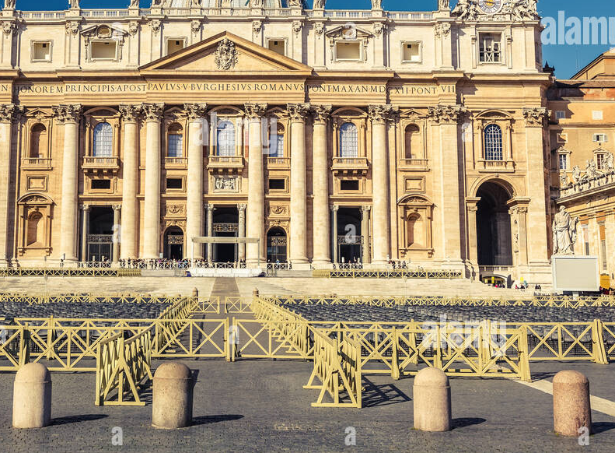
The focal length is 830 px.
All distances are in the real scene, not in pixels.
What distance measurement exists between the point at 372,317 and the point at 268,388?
9.19 meters

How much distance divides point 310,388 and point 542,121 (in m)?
56.7

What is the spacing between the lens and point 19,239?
64.3 m

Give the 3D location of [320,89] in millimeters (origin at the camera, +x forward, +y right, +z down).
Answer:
(66068, 1061, -10934)

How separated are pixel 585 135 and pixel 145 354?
63.0 m

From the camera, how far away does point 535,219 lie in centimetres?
6706

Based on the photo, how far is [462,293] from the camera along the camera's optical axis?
5042 cm

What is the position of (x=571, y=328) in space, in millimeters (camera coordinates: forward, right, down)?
(22793, 6942, 2669)

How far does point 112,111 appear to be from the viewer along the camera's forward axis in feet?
214

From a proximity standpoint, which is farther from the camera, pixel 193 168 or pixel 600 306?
pixel 193 168

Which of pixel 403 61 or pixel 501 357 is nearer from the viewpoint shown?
pixel 501 357

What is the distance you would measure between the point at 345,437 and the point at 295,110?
181 feet

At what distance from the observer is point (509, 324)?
20.6m

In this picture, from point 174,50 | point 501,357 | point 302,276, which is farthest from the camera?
point 174,50

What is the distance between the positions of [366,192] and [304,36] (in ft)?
44.9

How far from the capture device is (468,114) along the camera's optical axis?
67.9 m

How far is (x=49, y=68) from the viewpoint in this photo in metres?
65.1

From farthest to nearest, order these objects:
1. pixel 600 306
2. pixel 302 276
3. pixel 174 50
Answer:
pixel 174 50
pixel 302 276
pixel 600 306

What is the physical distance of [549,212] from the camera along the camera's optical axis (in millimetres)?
68668

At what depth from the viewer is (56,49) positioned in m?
65.3

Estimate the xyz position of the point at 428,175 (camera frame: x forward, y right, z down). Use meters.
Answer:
(67.36, 9.62, -4.12)

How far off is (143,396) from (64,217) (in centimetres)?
5176
